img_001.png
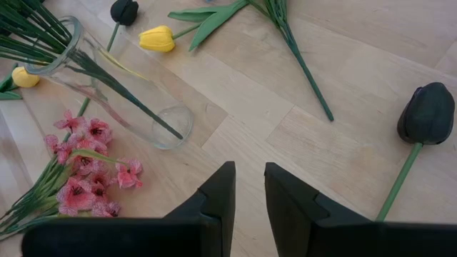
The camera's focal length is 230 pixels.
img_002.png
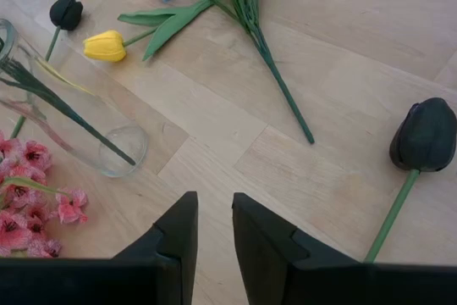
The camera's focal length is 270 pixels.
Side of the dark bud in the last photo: right.
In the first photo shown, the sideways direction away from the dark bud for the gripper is left.
